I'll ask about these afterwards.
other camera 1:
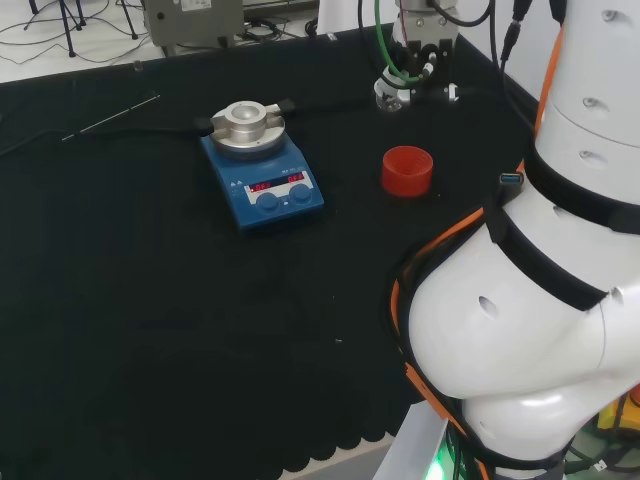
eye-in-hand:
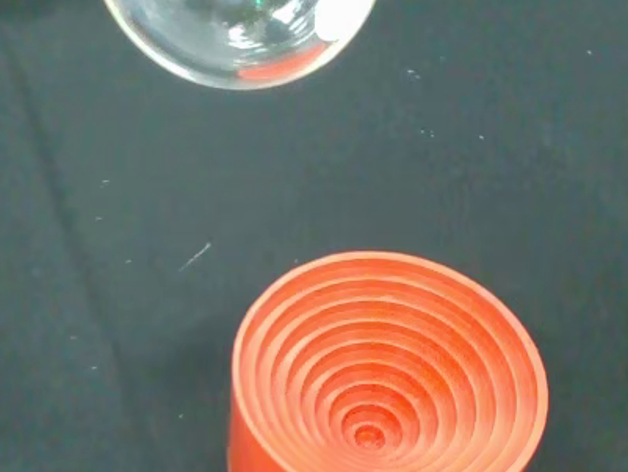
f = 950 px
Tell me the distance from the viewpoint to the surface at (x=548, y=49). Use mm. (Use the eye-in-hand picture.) 498
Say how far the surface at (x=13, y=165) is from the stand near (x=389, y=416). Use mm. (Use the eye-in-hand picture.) 192
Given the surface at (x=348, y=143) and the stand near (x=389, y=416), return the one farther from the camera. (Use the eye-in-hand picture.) surface at (x=348, y=143)
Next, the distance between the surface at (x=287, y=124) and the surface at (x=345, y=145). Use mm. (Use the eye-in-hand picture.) 28
